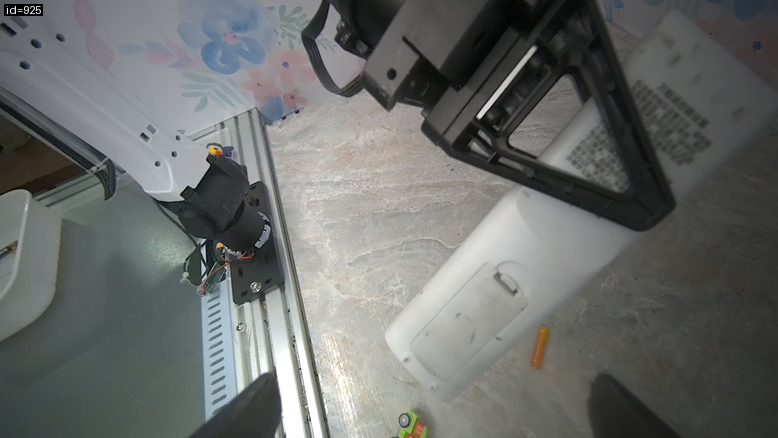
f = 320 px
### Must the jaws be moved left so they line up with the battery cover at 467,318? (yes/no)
no

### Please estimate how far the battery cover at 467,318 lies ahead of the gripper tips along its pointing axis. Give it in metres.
0.048 meters

